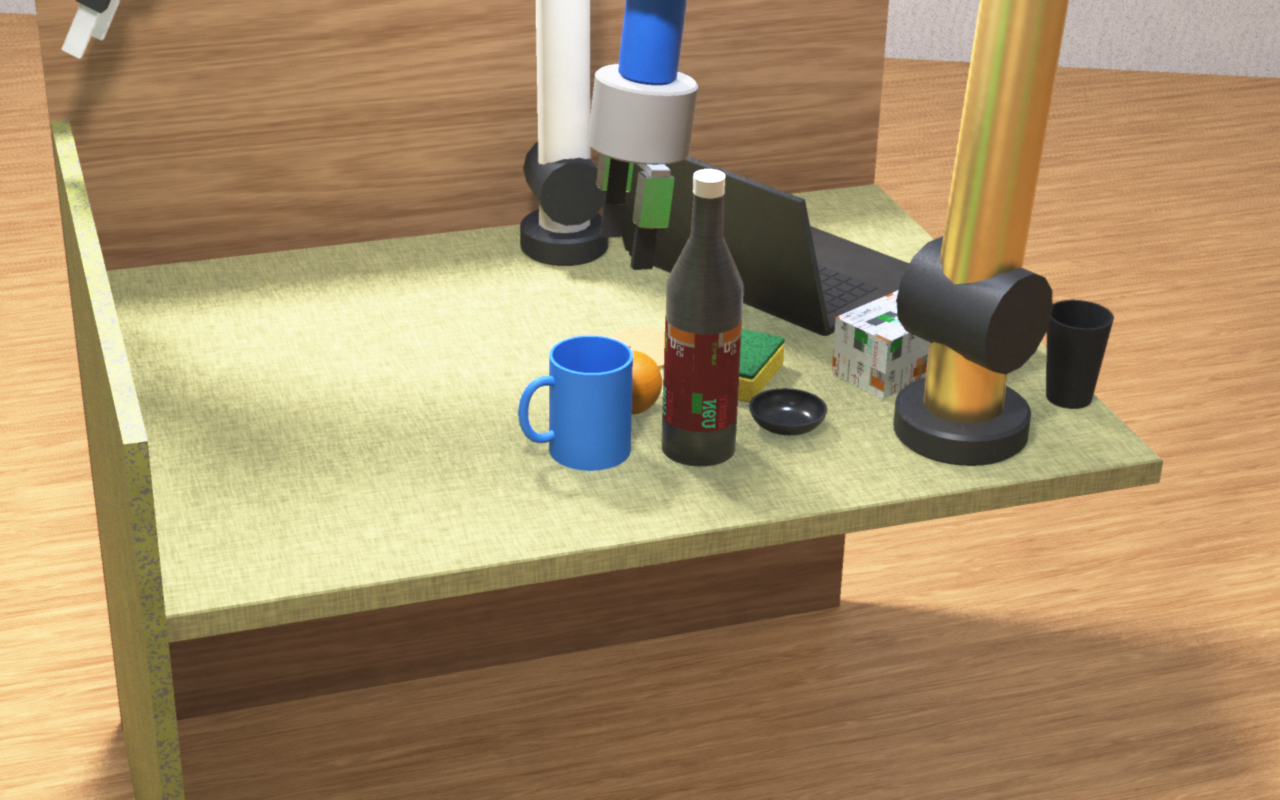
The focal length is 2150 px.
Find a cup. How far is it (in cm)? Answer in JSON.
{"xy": [1075, 351], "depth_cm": 224.6}
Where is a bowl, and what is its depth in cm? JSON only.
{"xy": [787, 411], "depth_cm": 226.0}
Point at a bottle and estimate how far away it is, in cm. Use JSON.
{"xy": [702, 337], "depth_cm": 209.5}
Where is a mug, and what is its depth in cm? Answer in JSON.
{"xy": [585, 403], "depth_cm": 211.7}
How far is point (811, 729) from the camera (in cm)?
291.3
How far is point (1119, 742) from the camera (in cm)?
290.3
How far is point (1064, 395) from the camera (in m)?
2.280
